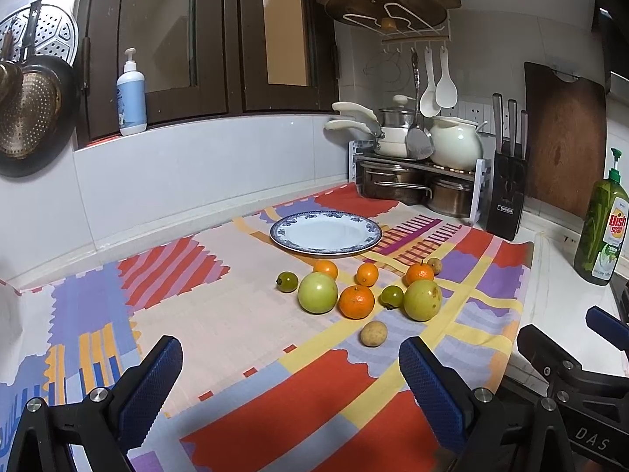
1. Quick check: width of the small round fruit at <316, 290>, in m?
Roughly 0.047 m.
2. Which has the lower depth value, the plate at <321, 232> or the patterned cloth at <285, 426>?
The closer one is the patterned cloth.
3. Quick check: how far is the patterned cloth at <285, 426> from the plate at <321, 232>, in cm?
Somewhere around 40.4 cm.
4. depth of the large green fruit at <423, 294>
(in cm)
About 27.7 cm.
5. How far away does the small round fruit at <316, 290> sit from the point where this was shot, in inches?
The depth is 12.2 in.
